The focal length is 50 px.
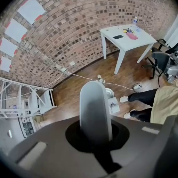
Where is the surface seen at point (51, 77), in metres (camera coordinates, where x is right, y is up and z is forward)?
(-0.940, 0.270, 1.169)

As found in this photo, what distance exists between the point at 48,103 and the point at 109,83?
5.897 feet

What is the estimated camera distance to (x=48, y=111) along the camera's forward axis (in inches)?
64.14

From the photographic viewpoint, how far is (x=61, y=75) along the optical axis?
129.5 centimetres

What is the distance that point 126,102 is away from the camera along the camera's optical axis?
3.108 ft

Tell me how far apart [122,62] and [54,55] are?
1.487m

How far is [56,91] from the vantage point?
1.593m

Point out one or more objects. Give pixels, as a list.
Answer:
- trash can (108, 93)
- dustpan (114, 104)

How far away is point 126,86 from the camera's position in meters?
0.992

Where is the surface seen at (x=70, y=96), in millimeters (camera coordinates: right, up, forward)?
(-511, -201, 1394)

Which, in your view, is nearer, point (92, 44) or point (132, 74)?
point (92, 44)

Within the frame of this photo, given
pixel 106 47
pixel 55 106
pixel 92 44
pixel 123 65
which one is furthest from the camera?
pixel 55 106

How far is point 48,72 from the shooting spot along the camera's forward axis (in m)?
0.984

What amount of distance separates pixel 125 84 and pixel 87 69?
1.007 metres

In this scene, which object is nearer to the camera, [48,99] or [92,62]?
[92,62]

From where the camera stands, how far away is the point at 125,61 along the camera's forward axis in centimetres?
105.7

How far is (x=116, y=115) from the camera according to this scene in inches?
38.53

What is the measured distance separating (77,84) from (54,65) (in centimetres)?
68.9
